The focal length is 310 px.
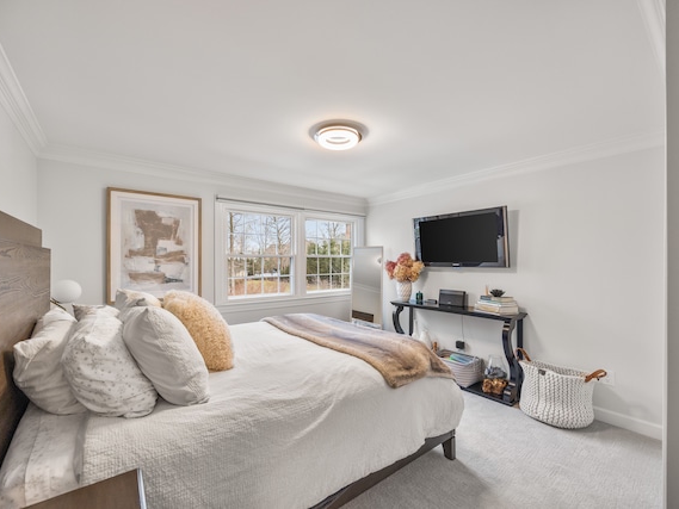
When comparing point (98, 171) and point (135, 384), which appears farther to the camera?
point (98, 171)

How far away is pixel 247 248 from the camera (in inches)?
159

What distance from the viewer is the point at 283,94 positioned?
75.9 inches

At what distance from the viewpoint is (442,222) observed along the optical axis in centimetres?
389

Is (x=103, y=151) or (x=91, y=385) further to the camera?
(x=103, y=151)

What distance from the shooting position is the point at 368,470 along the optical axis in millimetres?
1644

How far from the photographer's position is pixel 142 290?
3104mm

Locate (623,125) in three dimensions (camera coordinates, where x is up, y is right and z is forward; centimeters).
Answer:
(98, 215, 247)

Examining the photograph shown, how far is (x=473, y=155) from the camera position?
310 centimetres

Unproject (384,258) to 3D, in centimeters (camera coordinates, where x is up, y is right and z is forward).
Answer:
(-6, 69, 484)

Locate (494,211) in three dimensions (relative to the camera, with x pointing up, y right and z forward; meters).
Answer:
(0.46, 1.64, 3.39)

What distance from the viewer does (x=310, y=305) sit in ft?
14.8

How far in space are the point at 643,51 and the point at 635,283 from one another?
6.26ft

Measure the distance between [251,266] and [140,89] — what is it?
2.51 meters

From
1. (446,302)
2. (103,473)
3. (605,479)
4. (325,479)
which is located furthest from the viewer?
(446,302)

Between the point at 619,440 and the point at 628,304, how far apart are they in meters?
1.07

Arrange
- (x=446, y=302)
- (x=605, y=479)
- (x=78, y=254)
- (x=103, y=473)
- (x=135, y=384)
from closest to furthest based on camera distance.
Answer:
(x=103, y=473), (x=135, y=384), (x=605, y=479), (x=78, y=254), (x=446, y=302)

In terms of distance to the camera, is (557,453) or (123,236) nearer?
(557,453)

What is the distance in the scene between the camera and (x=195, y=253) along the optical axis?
3.44 meters

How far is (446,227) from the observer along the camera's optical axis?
3845mm

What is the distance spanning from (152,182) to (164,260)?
830 mm

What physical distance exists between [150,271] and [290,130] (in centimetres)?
208

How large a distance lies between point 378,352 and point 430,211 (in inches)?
105
